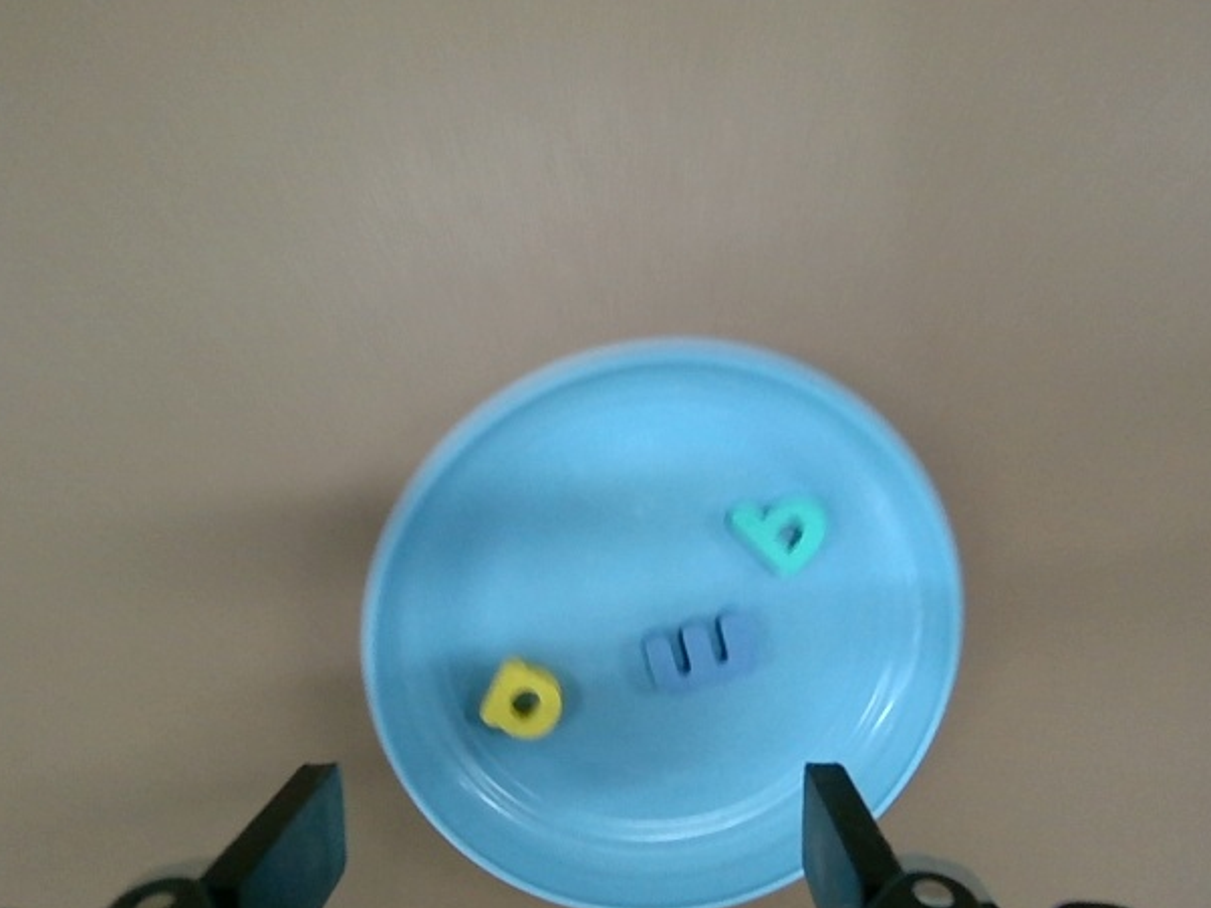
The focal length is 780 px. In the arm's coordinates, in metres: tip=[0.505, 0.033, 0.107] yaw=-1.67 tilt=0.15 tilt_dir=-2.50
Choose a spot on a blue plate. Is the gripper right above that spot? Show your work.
Blue plate: pixel (567, 532)
Spot straight below the gripper: (563, 605)
Error right in the image ≈ 0.001 m
Error up in the image ≈ 0.026 m
Image right, in the arm's axes = (cos(yaw), sin(yaw)) = (cos(-1.67), sin(-1.67)) = (-0.099, -0.995)
Image up, in the arm's axes = (-sin(yaw), cos(yaw)) = (0.995, -0.099)
Move = error right × image right + error up × image up = 0.001 × (-0.099, -0.995) + 0.026 × (0.995, -0.099) = (0.026, -0.004) m
New position = tip + move = (0.505, 0.033) + (0.026, -0.004) = (0.531, 0.029) m
Length of the move = √(0.026² + (-0.004)²) = 0.026 m
Lined up (within 0.02 m)? 0.026 ≥ 0.02, so no
